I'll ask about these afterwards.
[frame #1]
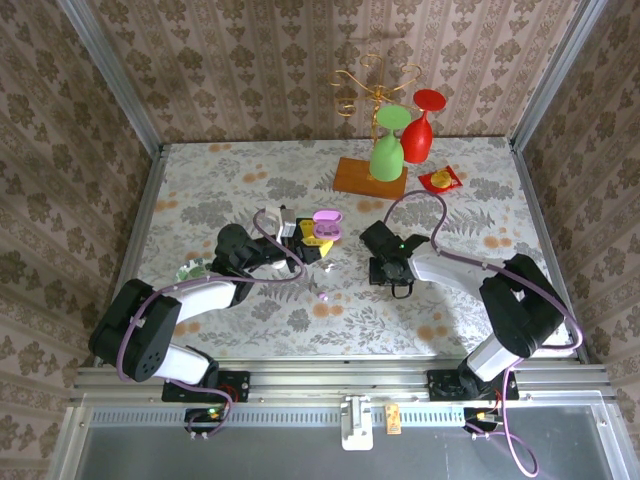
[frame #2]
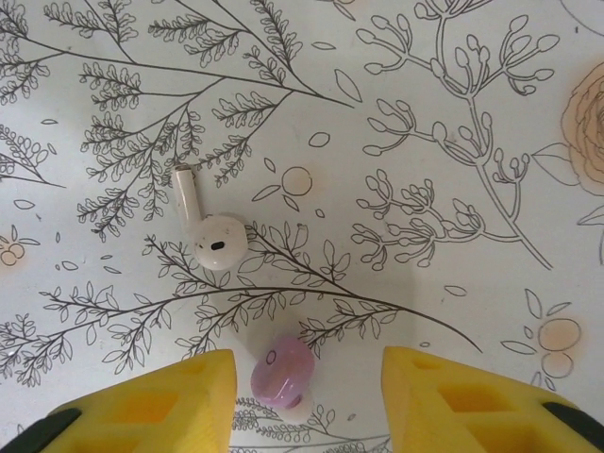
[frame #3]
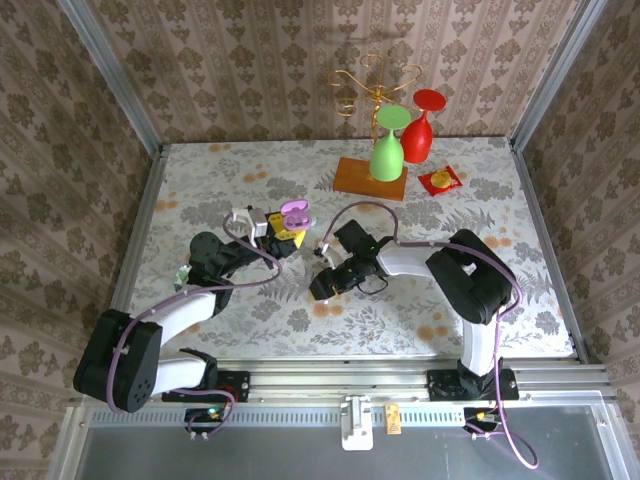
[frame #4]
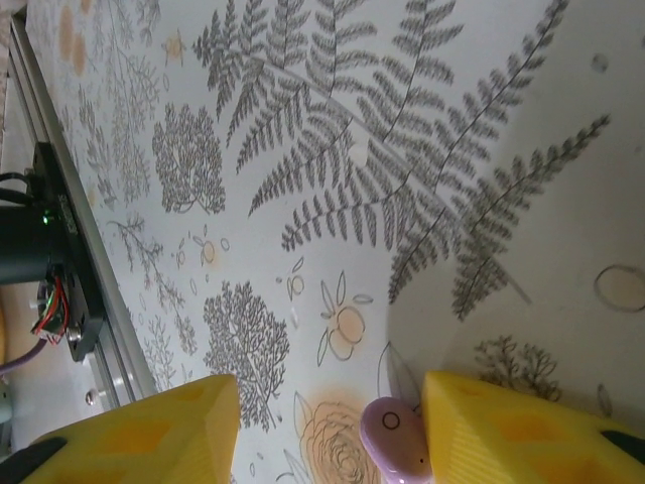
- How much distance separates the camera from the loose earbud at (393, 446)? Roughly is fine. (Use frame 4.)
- about 94 mm
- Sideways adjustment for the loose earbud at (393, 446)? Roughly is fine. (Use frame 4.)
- right by 15 mm
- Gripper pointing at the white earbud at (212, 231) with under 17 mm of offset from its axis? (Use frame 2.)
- no
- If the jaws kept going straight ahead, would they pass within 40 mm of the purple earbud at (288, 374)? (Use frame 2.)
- yes
